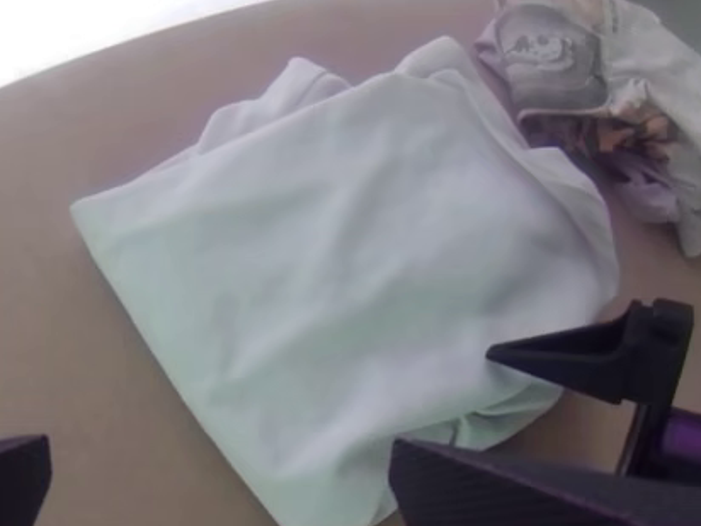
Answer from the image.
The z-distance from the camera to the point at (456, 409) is 11.3 inches.
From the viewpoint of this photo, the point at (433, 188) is 13.5 inches away.
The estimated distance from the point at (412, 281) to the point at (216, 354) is 4.2 inches.
